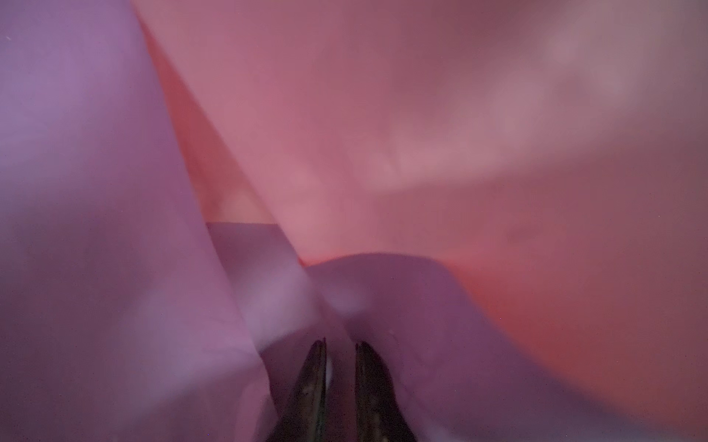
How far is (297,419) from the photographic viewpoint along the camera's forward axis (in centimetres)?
6.0

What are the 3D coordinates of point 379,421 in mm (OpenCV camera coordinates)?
(9, 46, 59)

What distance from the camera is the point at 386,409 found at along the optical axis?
2.45 inches

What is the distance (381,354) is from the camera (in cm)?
9.9

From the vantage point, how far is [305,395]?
0.07 meters

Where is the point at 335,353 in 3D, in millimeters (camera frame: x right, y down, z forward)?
(-2, 53, 102)

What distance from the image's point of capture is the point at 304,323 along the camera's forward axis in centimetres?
10.5

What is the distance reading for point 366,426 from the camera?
0.208 ft

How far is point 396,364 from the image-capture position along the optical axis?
0.10 metres

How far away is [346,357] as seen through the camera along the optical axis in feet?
0.33

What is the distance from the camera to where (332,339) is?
10.4 centimetres
